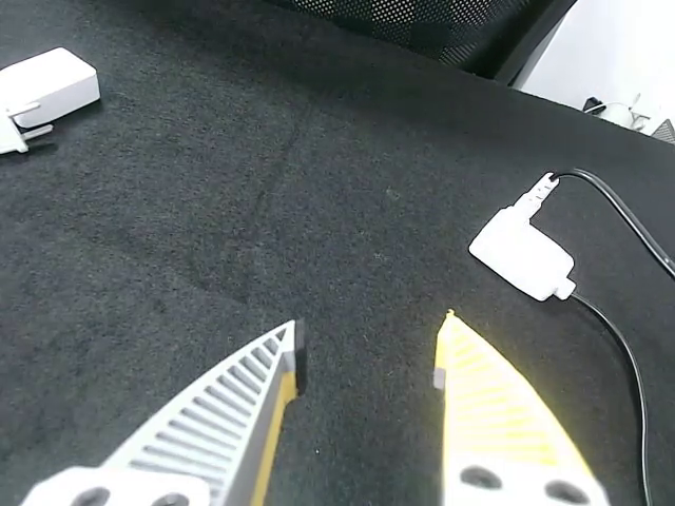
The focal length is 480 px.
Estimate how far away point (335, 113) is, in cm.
31.1
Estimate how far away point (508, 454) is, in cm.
8.6
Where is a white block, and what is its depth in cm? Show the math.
Location: (47, 83)
Opposite edges: (37, 56), (60, 117)
Span in pixels = sqrt((60 - 37)^2 + (117 - 56)^2) = 65 px
Actual span: about 3.3 cm
Depth = focal length * actual span / span in pixels = 480 * 3.3 / 65 = 24.4 cm
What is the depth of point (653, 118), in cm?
117.0
